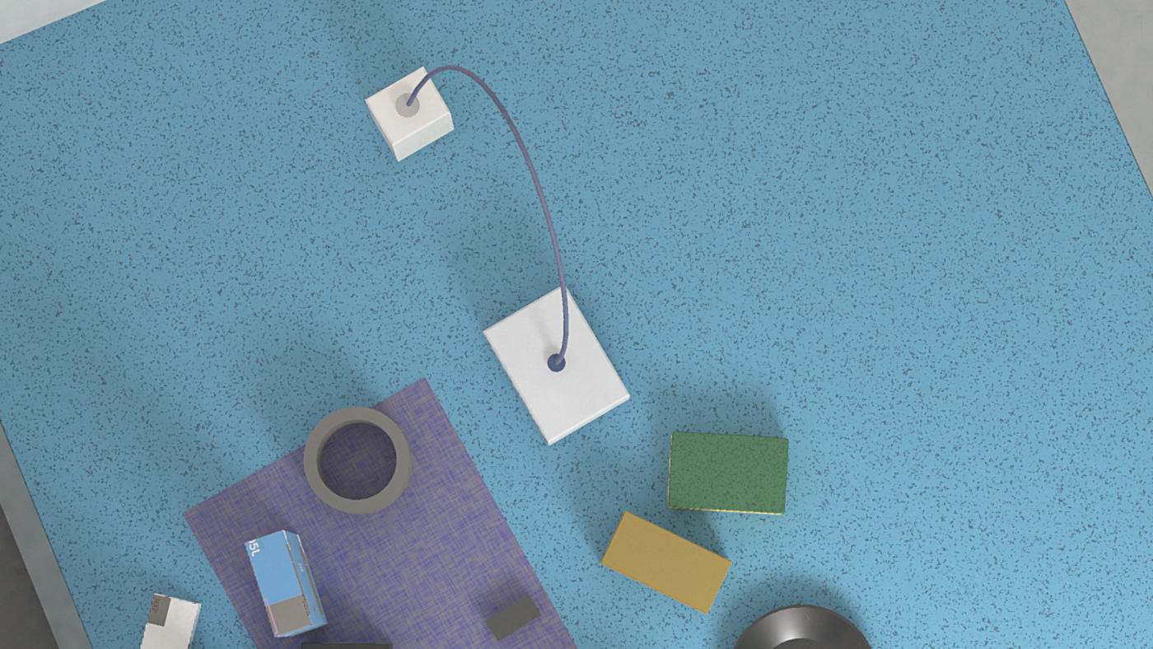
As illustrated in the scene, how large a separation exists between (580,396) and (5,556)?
42.15 inches

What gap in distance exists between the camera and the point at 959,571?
2876 millimetres

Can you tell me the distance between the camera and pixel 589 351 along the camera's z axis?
2.843 meters

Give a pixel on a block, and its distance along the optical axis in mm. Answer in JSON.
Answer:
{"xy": [513, 618], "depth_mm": 2852}

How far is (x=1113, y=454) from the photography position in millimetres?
2888

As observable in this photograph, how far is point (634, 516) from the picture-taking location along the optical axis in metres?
2.824

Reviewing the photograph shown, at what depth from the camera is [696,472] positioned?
112.27 inches

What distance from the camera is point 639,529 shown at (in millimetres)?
2823

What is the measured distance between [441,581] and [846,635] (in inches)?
15.32

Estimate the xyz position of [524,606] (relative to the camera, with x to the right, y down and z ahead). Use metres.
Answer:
(-0.050, 0.268, 2.853)

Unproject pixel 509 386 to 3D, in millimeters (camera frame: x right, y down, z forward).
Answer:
(-65, 60, 2892)

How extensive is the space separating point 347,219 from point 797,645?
1.954 ft

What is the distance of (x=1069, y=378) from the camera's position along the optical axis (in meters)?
2.895

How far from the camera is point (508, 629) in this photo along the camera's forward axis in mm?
2851

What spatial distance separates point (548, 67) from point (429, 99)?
0.157 meters
